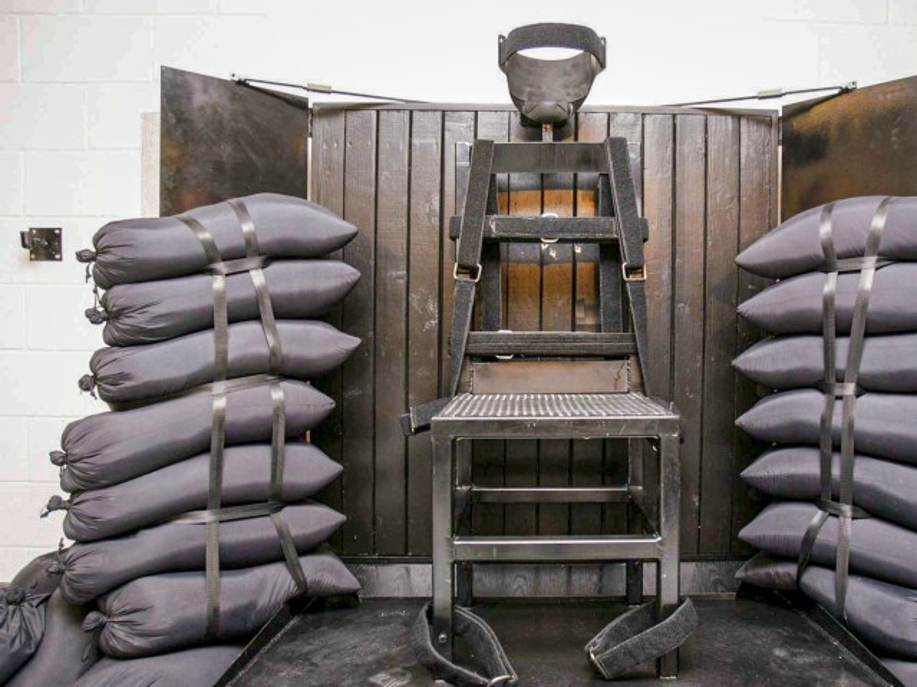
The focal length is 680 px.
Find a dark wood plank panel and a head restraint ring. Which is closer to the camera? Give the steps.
Dark wood plank panel: at (537, 297), depth: about 163.4 cm
Head restraint ring: at (550, 75), depth: about 146.3 cm
Compare the depths: 146.3 < 163.4
Closer: head restraint ring
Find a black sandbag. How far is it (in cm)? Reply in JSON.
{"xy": [906, 496], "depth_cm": 126.4}
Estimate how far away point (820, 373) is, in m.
1.373
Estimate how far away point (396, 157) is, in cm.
162.4
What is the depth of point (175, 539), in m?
1.273
